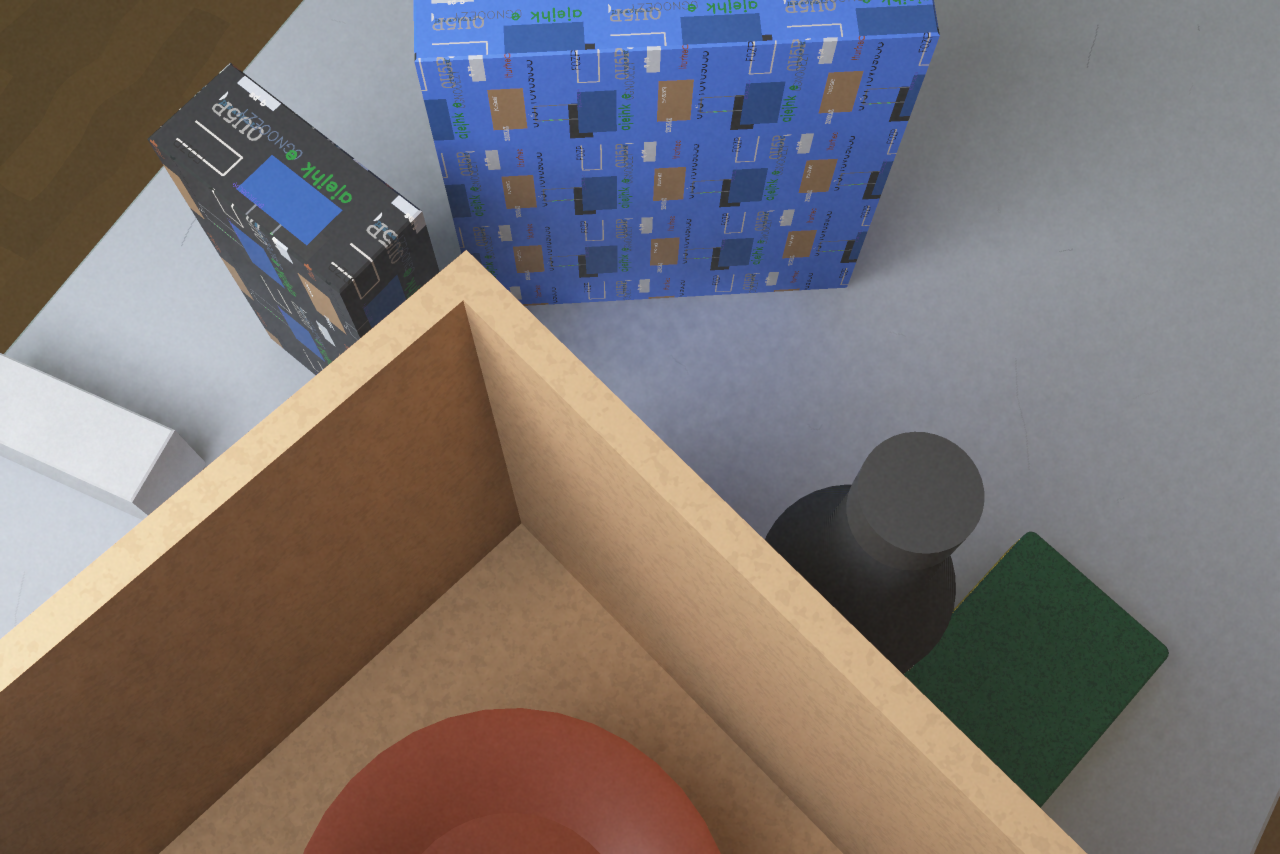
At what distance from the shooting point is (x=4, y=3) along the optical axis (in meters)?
1.583

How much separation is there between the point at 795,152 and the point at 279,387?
0.791 ft

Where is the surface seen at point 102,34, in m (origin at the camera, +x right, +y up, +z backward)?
(-0.621, 0.454, -1.571)

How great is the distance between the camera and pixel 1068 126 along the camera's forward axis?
0.621 meters

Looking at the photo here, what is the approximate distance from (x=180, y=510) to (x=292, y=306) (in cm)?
16.8

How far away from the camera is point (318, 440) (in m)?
0.344

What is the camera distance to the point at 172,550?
0.327 metres

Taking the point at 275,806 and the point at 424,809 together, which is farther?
the point at 275,806

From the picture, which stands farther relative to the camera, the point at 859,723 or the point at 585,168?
the point at 585,168

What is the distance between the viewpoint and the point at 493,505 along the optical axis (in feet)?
1.652

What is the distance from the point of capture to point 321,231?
41.8 cm

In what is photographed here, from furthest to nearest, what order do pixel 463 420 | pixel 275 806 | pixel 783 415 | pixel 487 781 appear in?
pixel 783 415
pixel 275 806
pixel 487 781
pixel 463 420

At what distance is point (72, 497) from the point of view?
1.826 feet

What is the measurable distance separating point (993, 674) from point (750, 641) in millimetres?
177

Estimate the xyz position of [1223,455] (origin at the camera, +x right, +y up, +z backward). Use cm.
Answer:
(24.4, -1.2, -56.9)

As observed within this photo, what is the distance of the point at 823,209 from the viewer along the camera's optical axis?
20.55 inches

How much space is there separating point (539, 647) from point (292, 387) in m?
0.154

